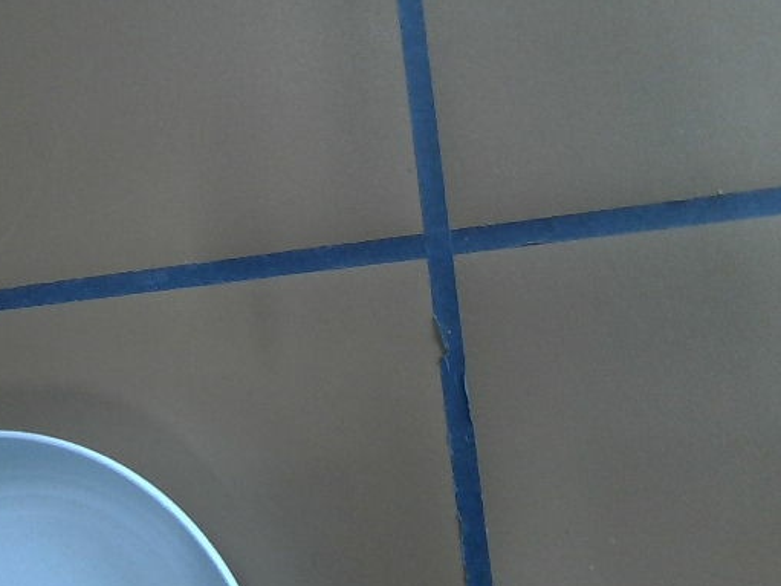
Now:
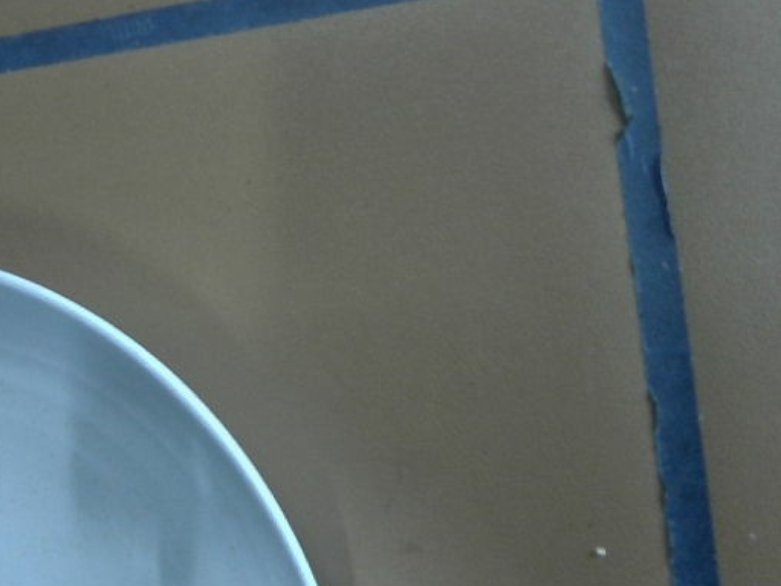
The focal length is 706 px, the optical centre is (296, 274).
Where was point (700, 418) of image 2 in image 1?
[487, 531]
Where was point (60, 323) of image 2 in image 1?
[110, 470]
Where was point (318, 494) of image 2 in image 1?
[266, 572]
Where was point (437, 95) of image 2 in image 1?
[336, 330]
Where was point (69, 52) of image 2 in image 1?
[114, 291]
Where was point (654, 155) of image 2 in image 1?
[461, 372]
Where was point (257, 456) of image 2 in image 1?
[229, 547]
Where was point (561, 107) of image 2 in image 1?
[408, 341]
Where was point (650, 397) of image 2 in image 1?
[458, 517]
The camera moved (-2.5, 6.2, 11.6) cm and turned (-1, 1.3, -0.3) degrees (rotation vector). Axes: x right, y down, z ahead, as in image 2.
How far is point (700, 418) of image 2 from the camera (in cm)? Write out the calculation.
Same point in image 1: (487, 531)
Lens distortion: small
Corrected for the turn = (487, 531) rotated by (1, -1.3, 0.3) degrees = (467, 517)
Parallax in x = 467 - 700 = -233 px
Pixels from centre = 467 - 296 = 171 px
Depth = (focal length * move right - pixels from centre * move ahead) / parallax = (706 * (-2.5) - 171 * 11.6) / (-233) = (-1765 - 1983.6) / (-233) = -3748.6 / (-233) = 16.1 cm
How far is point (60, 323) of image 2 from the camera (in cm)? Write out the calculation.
Same point in image 1: (110, 470)
Lens distortion: small
Corrected for the turn = (110, 470) rotated by (1, -1.3, 0.3) degrees = (93, 457)
Parallax in y = 457 - 323 = 134 px
Pixels from centre = 457 - 274 = 183 px
Depth = (focal length * move down - pixels from centre * move ahead) / parallax = (706 * 6.2 - 183 * 11.6) / 134 = (4377.2 - 2122.8) / 134 = 2254.4 / 134 = 16.8 cm
